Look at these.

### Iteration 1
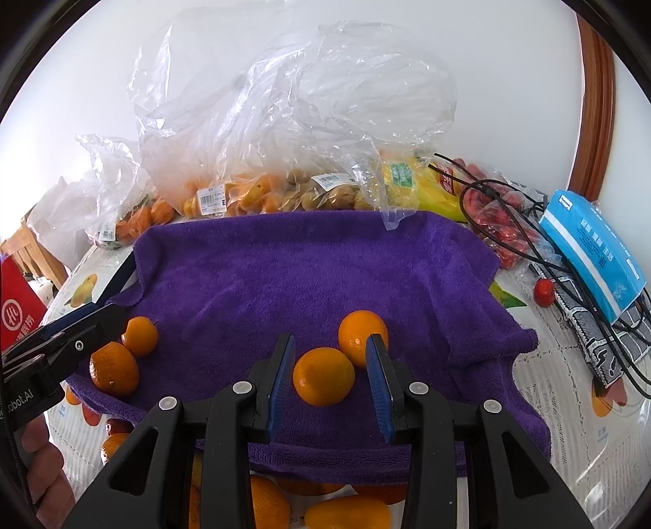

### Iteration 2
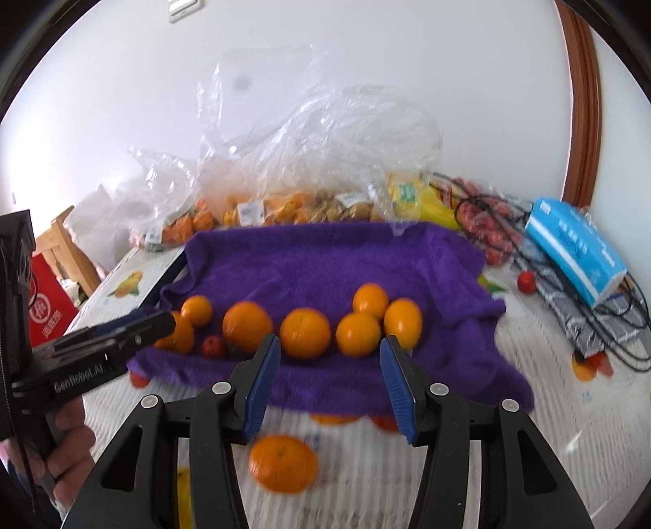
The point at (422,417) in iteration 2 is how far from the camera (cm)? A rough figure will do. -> 6 cm
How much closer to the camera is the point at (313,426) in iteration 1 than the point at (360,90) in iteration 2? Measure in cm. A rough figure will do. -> 3 cm

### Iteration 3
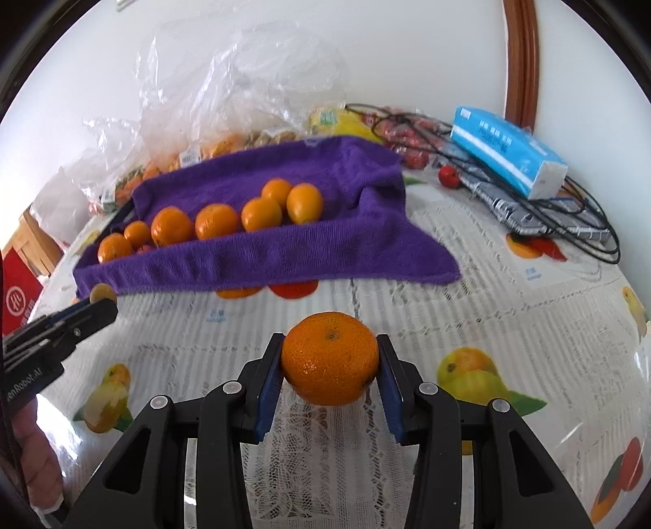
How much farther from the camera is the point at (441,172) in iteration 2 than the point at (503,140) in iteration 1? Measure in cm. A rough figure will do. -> 11 cm
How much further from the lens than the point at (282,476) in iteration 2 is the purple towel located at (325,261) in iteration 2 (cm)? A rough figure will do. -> 19 cm
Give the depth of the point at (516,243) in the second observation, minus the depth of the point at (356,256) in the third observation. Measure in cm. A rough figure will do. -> 9 cm
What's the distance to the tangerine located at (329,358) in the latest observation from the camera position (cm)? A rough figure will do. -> 9 cm
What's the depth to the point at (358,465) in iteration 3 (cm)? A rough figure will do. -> 9 cm
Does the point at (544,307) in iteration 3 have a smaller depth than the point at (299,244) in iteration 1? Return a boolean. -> true
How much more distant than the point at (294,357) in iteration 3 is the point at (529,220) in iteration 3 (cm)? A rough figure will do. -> 8 cm
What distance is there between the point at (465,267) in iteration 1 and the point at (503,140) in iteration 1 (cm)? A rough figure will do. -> 32 cm
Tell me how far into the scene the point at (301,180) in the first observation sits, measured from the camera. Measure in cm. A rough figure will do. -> 29 cm
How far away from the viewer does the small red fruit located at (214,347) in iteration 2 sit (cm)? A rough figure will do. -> 19 cm
